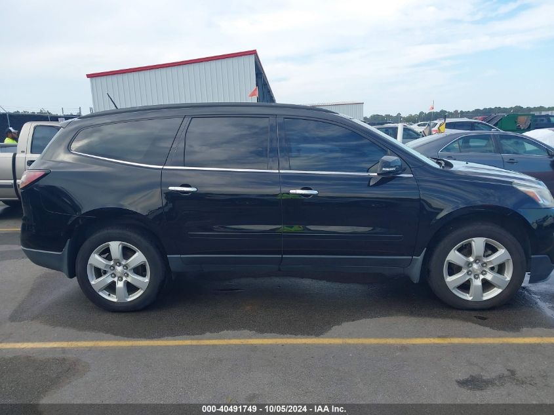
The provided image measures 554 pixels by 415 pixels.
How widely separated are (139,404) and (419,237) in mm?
2562

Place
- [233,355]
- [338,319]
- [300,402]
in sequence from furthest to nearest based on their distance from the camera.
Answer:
1. [338,319]
2. [233,355]
3. [300,402]

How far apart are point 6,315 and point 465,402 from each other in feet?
12.8

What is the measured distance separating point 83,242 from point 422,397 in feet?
10.3

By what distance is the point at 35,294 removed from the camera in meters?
4.52

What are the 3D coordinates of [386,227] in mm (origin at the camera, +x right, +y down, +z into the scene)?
(955, 172, 3801)

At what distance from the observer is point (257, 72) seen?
22.1 metres

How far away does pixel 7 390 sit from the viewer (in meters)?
2.84

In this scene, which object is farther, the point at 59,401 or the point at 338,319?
the point at 338,319

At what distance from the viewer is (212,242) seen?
12.7ft

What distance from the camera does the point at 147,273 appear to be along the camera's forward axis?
12.9ft

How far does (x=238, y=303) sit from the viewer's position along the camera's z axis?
4199 mm

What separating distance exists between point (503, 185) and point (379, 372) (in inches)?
78.9

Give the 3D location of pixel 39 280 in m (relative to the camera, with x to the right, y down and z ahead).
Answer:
(-2.70, 0.83, 4.95)

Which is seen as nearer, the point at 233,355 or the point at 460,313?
the point at 233,355

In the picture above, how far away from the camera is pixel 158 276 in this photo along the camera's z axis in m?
3.93

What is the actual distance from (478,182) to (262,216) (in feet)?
6.23

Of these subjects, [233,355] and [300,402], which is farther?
[233,355]

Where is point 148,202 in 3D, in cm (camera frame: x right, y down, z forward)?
(-112, -4, 380)

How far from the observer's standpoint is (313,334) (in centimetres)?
355

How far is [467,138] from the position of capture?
8.15 metres

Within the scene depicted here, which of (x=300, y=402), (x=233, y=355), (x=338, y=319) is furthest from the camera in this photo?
(x=338, y=319)

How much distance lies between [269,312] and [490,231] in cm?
207
